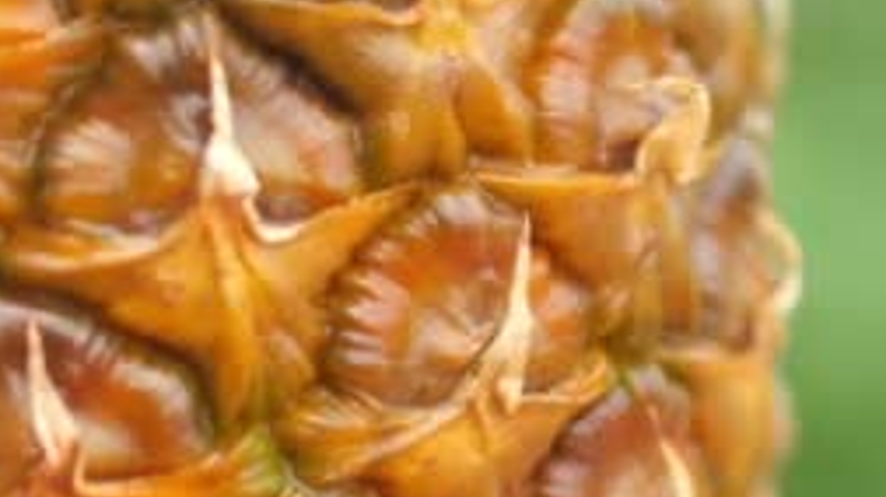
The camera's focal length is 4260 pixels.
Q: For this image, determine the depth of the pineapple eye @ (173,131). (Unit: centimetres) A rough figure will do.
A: 32 centimeters
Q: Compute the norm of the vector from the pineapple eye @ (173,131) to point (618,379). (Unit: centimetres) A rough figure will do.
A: 5 centimeters
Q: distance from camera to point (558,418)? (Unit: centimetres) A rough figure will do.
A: 33 centimeters
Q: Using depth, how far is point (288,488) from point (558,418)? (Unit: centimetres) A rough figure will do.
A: 2 centimeters
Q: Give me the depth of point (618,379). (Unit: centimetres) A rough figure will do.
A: 34 centimeters
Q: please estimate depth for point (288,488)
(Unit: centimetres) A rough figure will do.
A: 32 centimeters
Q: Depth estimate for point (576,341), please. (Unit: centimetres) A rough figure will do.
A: 34 centimeters
